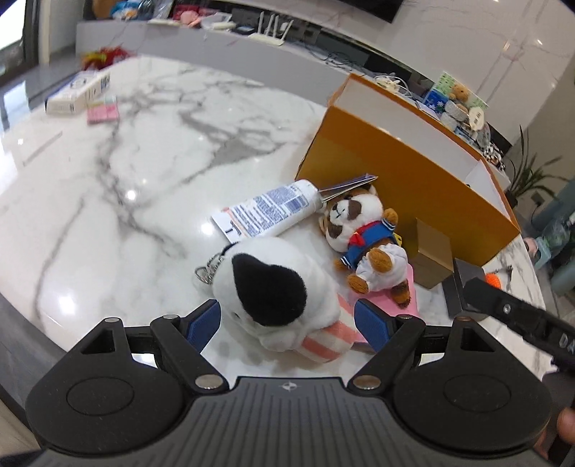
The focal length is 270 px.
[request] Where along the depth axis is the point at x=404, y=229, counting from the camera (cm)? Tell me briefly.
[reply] Approximately 31.0 centimetres.
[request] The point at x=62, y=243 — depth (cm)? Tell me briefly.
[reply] Roughly 18.3 centimetres.
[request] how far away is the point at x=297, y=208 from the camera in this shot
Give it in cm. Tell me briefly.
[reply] Somewhere near 26.9 centimetres.
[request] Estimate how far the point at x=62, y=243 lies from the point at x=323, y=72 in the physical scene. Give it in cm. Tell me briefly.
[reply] About 142.6 centimetres.
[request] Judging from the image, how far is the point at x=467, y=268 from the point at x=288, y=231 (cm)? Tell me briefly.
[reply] ~23.9 centimetres
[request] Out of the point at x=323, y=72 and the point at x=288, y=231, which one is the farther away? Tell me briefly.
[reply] The point at x=323, y=72, by depth.
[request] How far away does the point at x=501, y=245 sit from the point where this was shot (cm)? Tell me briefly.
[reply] Approximately 27.4 centimetres.
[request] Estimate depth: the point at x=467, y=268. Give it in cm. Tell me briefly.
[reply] 29.3 centimetres or so.
